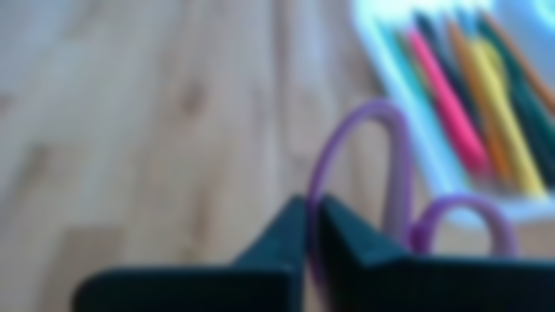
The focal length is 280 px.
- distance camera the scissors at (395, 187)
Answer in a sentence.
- From where the picture was taken, the scissors at (395, 187) are about 11.8 centimetres away.
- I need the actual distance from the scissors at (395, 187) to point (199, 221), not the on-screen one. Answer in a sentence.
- The distance of the scissors at (395, 187) from point (199, 221) is about 11.0 centimetres.
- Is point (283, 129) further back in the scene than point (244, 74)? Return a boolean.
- false
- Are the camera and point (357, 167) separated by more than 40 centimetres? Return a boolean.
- false
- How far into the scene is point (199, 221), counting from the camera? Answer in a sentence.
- The range from the camera to point (199, 221) is 16.5 centimetres.
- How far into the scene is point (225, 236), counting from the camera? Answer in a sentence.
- The depth at point (225, 236) is 15.9 centimetres.
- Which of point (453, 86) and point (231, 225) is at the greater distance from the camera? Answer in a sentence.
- As for point (453, 86) and point (231, 225), the farther away is point (453, 86).
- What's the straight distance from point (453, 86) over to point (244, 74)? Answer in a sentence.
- Point (453, 86) and point (244, 74) are 15.8 centimetres apart.
